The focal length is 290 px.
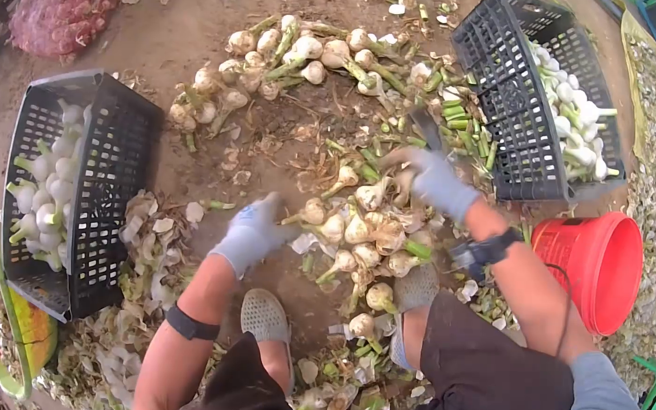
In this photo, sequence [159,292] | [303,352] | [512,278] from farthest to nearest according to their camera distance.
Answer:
1. [303,352]
2. [159,292]
3. [512,278]

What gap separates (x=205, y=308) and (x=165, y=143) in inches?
16.56

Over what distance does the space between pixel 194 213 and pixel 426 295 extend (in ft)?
1.65

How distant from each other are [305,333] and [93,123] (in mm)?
572

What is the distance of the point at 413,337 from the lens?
509 millimetres

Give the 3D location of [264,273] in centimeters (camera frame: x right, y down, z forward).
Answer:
(-12.8, 13.8, 56.3)

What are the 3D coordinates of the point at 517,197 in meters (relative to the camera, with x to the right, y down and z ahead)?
(0.407, -0.025, 0.529)

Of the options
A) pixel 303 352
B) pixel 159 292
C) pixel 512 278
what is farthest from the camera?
pixel 303 352

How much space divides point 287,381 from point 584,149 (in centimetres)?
79.4

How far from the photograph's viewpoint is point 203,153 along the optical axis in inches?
22.35

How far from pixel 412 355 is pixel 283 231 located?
36.5 centimetres

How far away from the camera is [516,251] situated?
1.057 ft

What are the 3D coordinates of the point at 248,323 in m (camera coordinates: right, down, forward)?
(-0.155, 0.228, 0.515)

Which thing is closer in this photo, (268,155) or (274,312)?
(274,312)

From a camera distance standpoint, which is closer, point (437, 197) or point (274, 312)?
point (437, 197)

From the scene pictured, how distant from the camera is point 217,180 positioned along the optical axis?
55.9 centimetres

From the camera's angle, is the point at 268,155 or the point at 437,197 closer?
the point at 437,197

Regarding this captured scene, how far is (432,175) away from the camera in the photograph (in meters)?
0.39

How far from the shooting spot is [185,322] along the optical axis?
0.912 feet

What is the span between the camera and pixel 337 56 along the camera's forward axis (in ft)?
1.71

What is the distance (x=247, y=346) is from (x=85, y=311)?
32.5 centimetres

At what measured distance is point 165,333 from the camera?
0.889 ft

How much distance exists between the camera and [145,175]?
557 millimetres
